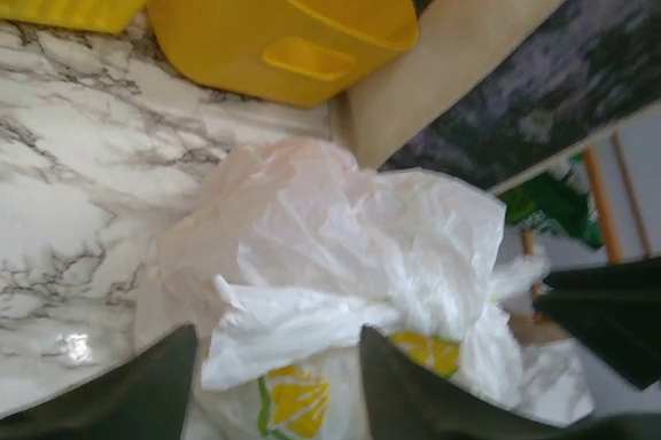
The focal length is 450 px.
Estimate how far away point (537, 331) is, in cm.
55.9
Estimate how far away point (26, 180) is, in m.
0.260
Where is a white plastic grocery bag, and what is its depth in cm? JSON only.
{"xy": [302, 248], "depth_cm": 20.2}
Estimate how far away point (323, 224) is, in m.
0.207
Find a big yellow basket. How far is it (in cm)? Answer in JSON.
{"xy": [292, 50], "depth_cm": 41.6}
